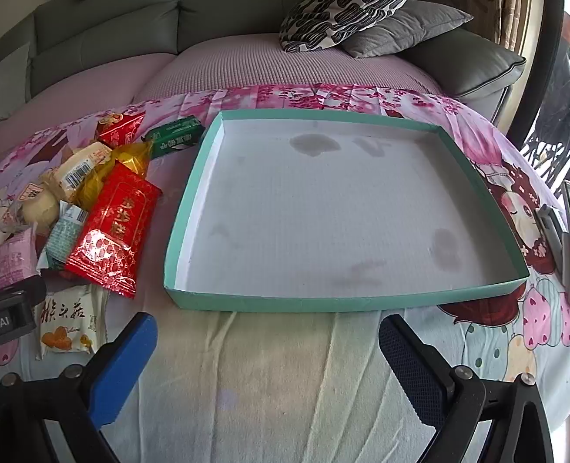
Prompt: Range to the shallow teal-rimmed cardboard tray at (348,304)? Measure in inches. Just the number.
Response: 6.3

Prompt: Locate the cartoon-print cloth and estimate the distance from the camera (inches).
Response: (261,365), 5.9 in

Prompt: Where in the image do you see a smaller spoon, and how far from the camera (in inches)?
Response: smaller spoon not found

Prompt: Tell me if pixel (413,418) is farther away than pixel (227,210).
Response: no

